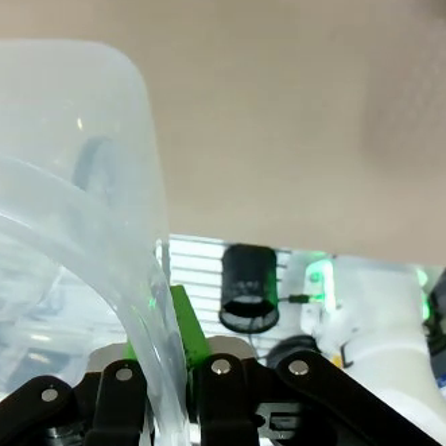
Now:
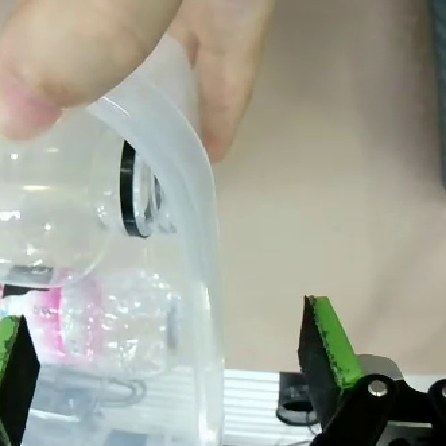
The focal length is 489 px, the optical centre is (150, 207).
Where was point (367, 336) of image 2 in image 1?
[349, 198]
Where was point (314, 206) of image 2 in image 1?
[308, 2]
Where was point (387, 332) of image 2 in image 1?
[373, 195]
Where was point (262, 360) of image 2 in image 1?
[218, 226]
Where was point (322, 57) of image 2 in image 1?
out of view
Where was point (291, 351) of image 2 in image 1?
[256, 213]
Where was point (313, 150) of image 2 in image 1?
out of view
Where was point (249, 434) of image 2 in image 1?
hidden
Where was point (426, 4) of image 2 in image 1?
out of view
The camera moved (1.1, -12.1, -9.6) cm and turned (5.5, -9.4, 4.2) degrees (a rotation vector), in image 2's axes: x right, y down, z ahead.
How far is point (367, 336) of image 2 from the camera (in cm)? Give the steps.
In image 1: (349, 198)
Lens distortion: too large to triangulate
Estimated depth ~ 47.0 cm
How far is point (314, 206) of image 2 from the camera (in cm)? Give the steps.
In image 1: (308, 2)
Lens distortion: too large to triangulate
Estimated depth ~ 39.2 cm
